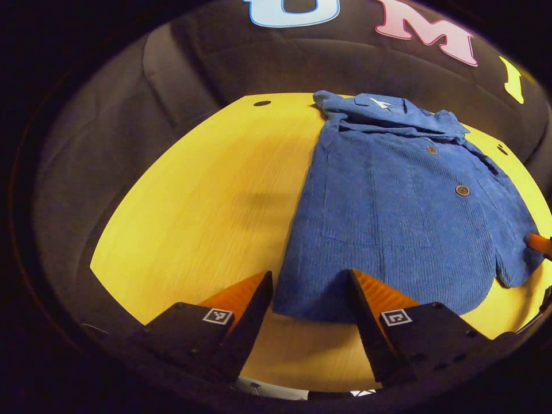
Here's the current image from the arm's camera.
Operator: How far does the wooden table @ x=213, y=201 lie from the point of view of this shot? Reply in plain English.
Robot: The wooden table @ x=213, y=201 sits about 226 millimeters away.
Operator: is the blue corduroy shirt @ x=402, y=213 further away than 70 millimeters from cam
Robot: yes
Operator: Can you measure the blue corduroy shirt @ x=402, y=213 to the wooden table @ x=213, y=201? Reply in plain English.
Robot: Somewhere around 225 millimeters.
